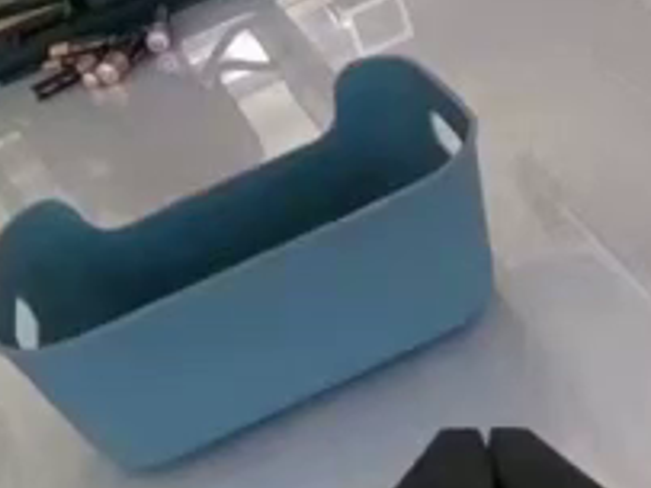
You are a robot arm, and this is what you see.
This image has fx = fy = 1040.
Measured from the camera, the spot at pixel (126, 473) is 32 cm away.
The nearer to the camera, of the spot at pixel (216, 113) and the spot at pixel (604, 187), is the spot at pixel (604, 187).
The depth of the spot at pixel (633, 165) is 36 cm.
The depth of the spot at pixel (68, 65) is 67 cm.
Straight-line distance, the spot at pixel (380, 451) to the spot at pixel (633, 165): 14 cm.
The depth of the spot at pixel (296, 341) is 30 cm.
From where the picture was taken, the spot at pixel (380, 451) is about 29 cm away.
